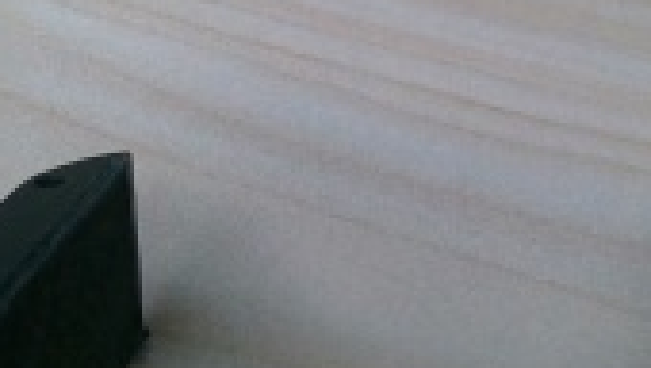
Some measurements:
(1) Estimate depth: the table at column 457, row 331. Measure in meters.
Solution: 0.102
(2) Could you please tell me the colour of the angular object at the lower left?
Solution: The angular object is black.
(3) how far is the spot at column 626, row 343 from the table at column 457, row 331 in real life
Measure in meters.
Solution: 0.021
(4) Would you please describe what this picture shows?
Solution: A dark, angular object, probably part of the gripper, is at the lower left in front of a pale surface with wood-like grain lines.
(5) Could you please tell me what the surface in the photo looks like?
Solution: Pale, with wood-like grain
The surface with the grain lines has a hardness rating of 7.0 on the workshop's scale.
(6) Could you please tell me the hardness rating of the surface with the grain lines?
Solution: Its hardness rating is 7.0 on the workshop's scale.
(7) Could you estimate how far the spot at column 155, row 174 is from the camera (meters)?
Solution: 0.114
(8) At what distance from the camera does the spot at column 518, row 220 appear (meters)?
Solution: 0.109
